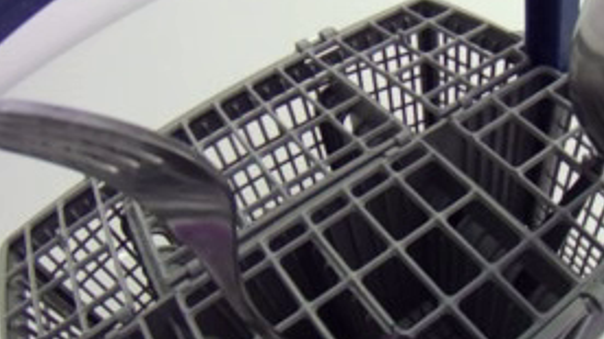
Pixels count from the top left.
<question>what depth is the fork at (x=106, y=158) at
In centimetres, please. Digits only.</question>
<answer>8.3</answer>
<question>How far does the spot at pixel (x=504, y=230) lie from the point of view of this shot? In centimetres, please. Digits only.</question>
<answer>13.8</answer>
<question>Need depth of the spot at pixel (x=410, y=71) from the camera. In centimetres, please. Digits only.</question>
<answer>19.8</answer>
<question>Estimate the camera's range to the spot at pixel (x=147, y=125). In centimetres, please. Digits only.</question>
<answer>40.8</answer>
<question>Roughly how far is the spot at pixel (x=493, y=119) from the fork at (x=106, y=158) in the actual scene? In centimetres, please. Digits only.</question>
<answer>12.9</answer>
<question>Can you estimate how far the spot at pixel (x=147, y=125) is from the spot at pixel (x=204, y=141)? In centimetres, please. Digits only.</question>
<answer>24.5</answer>
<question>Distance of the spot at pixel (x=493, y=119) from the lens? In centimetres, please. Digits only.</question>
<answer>16.3</answer>
